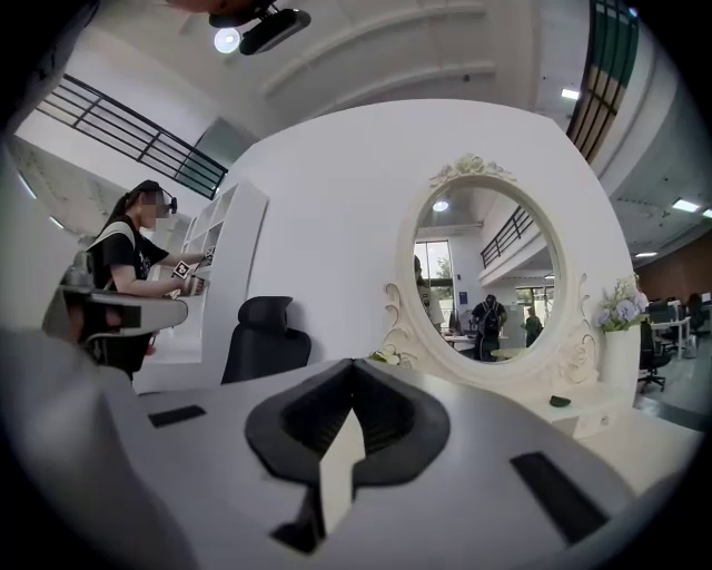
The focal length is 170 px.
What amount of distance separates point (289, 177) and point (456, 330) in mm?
1372

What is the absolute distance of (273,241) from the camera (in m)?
0.969

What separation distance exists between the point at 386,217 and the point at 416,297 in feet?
1.124

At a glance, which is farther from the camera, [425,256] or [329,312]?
[329,312]

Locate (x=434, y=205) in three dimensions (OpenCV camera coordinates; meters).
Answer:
(0.264, -0.249, 0.512)

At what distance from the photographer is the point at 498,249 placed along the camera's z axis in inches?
16.20

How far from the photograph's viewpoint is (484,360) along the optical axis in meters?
0.350

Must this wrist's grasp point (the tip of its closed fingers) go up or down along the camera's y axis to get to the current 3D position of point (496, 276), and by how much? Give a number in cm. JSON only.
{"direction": "up", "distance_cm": 6.0}

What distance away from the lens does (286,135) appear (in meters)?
1.522

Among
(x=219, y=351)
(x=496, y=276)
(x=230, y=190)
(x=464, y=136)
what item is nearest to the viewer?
(x=496, y=276)

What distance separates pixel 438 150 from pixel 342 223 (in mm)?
526

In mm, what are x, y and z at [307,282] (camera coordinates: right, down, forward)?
(-221, 14, 745)

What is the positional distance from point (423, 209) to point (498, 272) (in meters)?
0.299

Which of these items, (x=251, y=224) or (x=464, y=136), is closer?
(x=464, y=136)

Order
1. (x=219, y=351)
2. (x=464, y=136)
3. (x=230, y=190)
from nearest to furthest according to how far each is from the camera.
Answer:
(x=464, y=136) < (x=219, y=351) < (x=230, y=190)

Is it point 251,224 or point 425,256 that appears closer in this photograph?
point 425,256

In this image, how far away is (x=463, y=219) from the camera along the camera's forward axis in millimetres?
470

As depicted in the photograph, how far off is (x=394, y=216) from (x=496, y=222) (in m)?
0.354

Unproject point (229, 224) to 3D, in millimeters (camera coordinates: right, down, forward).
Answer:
(-771, -334, 858)

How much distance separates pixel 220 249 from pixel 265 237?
0.297 m

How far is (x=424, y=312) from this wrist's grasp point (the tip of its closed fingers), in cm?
37.1

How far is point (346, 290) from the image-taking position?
25.19 inches

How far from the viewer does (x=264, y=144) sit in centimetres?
186.5

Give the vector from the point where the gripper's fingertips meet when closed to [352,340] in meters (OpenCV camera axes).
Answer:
(-0.008, 0.165, 0.475)

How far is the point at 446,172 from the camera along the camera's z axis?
0.477m

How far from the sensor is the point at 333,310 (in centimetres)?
64.8

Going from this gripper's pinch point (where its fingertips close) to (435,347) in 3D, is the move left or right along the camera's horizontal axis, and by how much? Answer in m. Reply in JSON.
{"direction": "right", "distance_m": 0.210}
